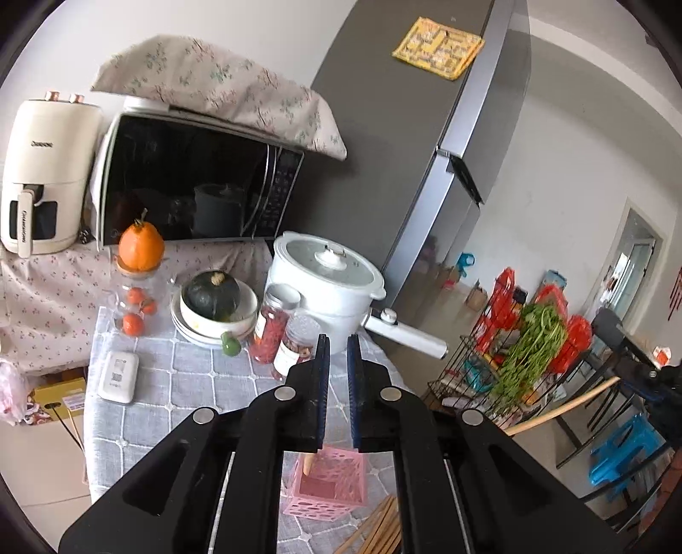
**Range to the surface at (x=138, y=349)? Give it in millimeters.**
335 mm

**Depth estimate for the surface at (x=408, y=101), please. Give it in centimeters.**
59.2 cm

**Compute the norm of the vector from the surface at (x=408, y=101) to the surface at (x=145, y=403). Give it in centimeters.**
88.1 cm

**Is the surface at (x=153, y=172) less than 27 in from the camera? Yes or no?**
Yes

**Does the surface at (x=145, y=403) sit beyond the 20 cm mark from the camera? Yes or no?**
Yes

